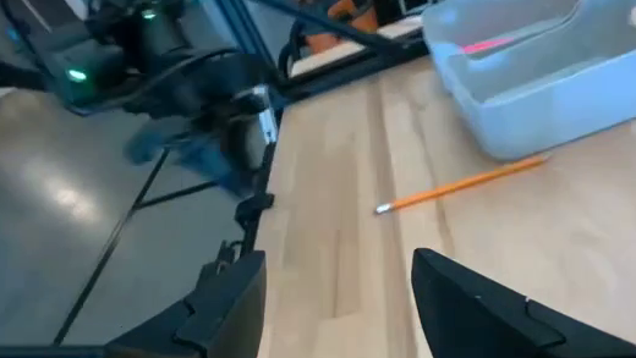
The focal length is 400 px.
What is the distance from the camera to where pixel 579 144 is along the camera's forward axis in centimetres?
41.1

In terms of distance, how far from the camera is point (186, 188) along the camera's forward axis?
2.412 m

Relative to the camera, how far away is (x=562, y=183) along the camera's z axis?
384 millimetres

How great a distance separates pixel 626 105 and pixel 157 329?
0.468m

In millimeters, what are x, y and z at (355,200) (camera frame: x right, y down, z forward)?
(44, 27, 482)

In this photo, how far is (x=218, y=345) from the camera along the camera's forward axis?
6.2cm

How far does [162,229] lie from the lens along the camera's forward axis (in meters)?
2.183

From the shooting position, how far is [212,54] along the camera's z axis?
36.3 centimetres

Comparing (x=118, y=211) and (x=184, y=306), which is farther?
(x=118, y=211)

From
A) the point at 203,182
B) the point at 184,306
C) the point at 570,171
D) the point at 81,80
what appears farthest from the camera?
the point at 203,182

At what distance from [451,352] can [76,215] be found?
3.238 m

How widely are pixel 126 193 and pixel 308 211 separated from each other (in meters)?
2.585

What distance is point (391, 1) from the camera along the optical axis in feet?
7.342

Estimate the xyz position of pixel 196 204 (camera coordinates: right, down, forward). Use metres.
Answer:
(-0.697, 0.148, 2.228)

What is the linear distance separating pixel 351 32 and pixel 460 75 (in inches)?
9.32

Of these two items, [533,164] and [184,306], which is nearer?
[184,306]

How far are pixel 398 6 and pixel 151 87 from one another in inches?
84.08

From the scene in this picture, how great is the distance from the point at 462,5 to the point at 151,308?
170.3 cm

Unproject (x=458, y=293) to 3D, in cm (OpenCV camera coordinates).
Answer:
(2.8, 2.3, 8.1)

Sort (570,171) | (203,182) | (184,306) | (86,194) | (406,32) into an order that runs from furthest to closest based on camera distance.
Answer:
(86,194) > (203,182) > (406,32) > (570,171) > (184,306)

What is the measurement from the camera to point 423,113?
0.559 m

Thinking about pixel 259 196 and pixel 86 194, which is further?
pixel 86 194

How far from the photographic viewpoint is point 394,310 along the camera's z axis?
1.156ft
